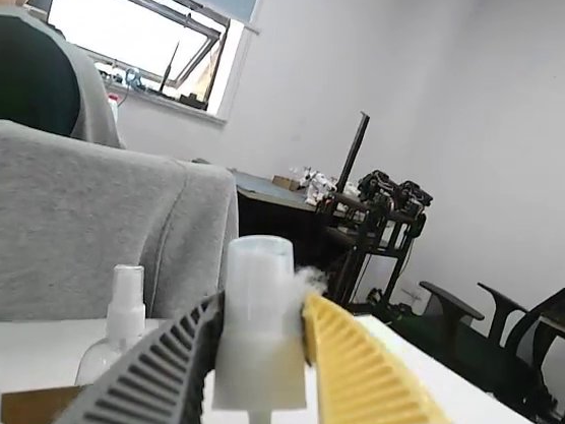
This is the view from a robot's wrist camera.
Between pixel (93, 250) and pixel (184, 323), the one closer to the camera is pixel (184, 323).
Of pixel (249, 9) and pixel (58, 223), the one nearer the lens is pixel (58, 223).
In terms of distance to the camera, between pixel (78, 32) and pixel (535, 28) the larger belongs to pixel (535, 28).
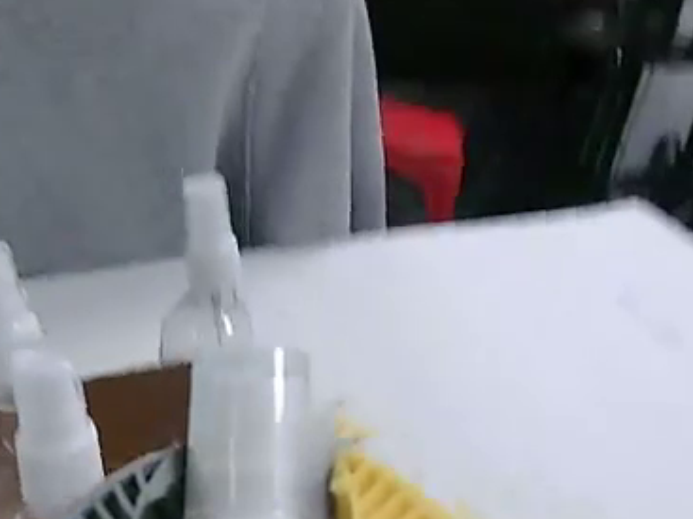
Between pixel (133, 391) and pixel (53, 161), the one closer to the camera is pixel (133, 391).
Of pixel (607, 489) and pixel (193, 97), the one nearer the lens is pixel (607, 489).
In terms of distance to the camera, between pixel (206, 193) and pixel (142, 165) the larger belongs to pixel (142, 165).
